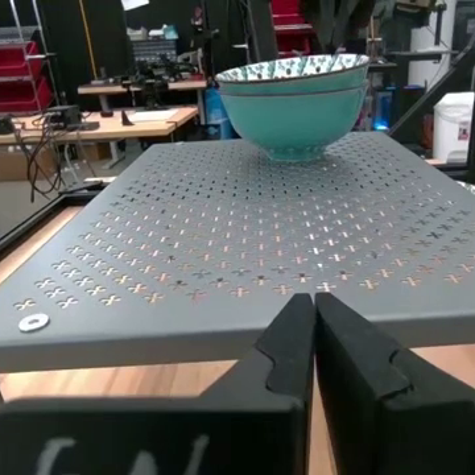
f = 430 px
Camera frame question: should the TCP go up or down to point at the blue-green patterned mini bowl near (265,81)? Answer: Up.
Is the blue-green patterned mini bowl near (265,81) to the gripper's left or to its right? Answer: Left.
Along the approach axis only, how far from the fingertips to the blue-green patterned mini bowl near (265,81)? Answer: Approximately 20.6 centimeters.
